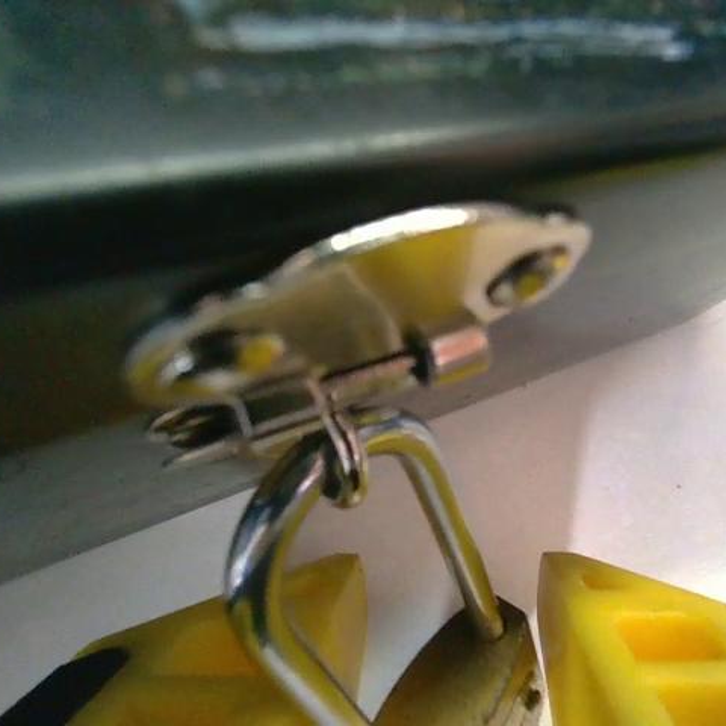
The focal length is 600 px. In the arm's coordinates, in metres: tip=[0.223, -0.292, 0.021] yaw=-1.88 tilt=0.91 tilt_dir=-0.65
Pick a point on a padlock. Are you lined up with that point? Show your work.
Padlock: at (475, 673)
Going straight down, the gripper lands at: (450, 583)
Gap right in the image ≈ 0.004 m
Gap up in the image ≈ -0.013 m
Image right, in the arm's axes = (cos(yaw), sin(yaw)) = (cos(-1.88), sin(-1.88)) = (-0.304, -0.953)
Image up, in the arm's axes = (-sin(yaw), cos(yaw)) = (0.953, -0.304)
Move = gap right × image right + gap up × image up = 0.004 × (-0.304, -0.953) + (-0.013) × (0.953, -0.304) = (-0.014, 0.000) m
New position = tip + move = (0.223, -0.292) + (-0.014, 0.000) = (0.209, -0.292) m
Length of the move = √((-0.014)² + 0.000²) = 0.014 m
Lined up (within 0.02 m)? 0.014 < 0.02, so yes
